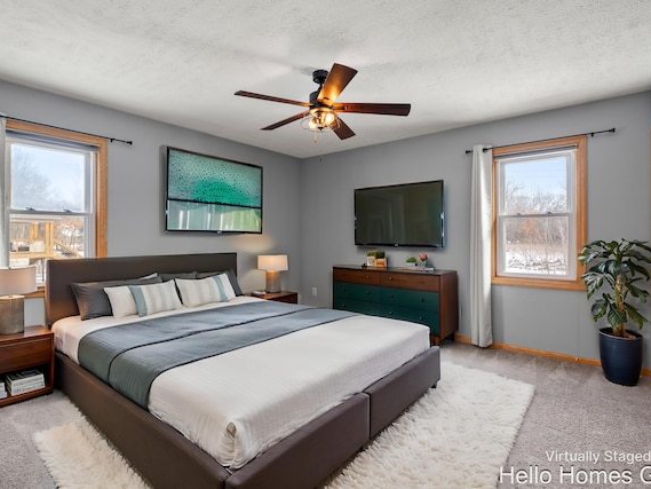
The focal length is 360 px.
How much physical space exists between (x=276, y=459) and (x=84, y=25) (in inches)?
112

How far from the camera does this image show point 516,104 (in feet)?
12.7

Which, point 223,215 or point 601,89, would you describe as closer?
point 601,89

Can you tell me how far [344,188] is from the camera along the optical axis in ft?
18.7

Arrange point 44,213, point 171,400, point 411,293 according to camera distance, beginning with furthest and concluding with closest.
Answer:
point 411,293, point 44,213, point 171,400

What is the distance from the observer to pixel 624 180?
3.67 m

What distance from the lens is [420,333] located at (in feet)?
9.89

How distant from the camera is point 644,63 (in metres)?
3.00

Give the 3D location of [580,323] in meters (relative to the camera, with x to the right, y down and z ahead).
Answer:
(2.64, 0.82, 3.91)

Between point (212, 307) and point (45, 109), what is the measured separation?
2473 mm

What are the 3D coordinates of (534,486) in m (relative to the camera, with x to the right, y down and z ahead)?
(1.11, 1.28, 1.99)

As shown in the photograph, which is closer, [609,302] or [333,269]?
[609,302]

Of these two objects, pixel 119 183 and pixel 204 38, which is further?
pixel 119 183

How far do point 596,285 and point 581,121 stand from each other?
170 centimetres

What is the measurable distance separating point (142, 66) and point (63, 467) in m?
2.86

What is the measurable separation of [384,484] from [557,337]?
303cm

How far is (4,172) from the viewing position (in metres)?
3.04

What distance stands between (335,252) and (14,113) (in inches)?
166

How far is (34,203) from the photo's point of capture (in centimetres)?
337

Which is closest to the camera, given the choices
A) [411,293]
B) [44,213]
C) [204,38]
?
[204,38]

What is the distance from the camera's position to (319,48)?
2.64 meters

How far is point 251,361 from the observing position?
2.13 metres

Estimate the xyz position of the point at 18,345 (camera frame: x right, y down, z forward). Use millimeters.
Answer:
(-2389, 784, 2727)
